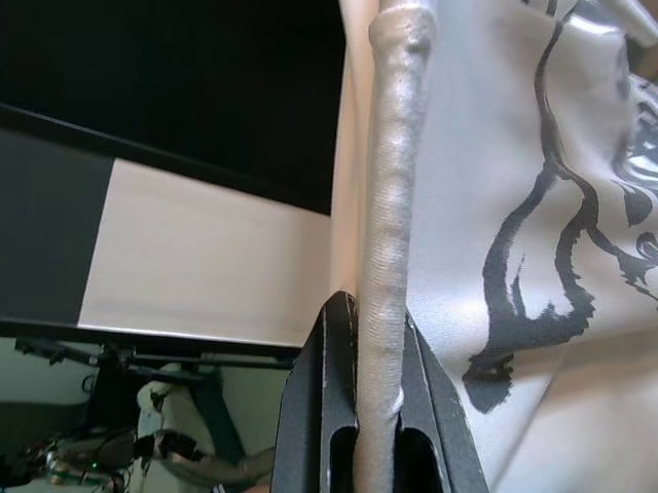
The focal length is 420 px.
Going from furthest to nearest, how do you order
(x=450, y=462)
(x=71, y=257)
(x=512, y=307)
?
(x=71, y=257) → (x=512, y=307) → (x=450, y=462)

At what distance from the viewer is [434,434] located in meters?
0.063

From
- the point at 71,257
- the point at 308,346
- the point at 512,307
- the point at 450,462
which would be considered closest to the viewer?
the point at 450,462

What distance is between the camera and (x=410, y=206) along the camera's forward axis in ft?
0.228

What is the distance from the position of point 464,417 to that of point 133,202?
32.78 inches

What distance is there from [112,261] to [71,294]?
0.096 metres

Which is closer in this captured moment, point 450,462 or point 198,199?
point 450,462

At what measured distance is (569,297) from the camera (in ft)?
0.417

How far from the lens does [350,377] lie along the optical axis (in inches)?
2.77

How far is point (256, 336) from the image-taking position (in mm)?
943

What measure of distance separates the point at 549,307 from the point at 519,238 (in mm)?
22

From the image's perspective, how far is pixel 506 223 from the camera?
0.417ft

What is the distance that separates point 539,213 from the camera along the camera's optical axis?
134mm

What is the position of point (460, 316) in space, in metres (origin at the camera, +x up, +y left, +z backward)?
(-0.019, -0.034, -0.109)

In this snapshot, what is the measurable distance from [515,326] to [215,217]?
798 mm

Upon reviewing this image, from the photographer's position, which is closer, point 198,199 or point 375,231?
point 375,231

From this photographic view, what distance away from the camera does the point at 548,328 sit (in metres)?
0.120

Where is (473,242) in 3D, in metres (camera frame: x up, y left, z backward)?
(0.000, -0.041, -0.118)

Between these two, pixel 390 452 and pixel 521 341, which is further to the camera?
pixel 521 341

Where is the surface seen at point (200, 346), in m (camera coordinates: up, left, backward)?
(-0.218, 0.271, -0.879)

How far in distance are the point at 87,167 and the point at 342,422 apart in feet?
2.739

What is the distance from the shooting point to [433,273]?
0.111 metres
